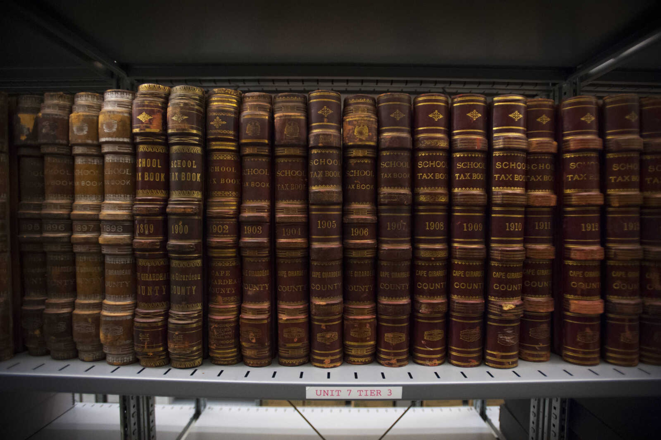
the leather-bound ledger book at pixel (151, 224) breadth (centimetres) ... 5
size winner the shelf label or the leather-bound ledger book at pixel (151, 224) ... leather-bound ledger book
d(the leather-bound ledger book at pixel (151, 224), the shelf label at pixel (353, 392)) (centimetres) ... 41
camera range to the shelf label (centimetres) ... 58
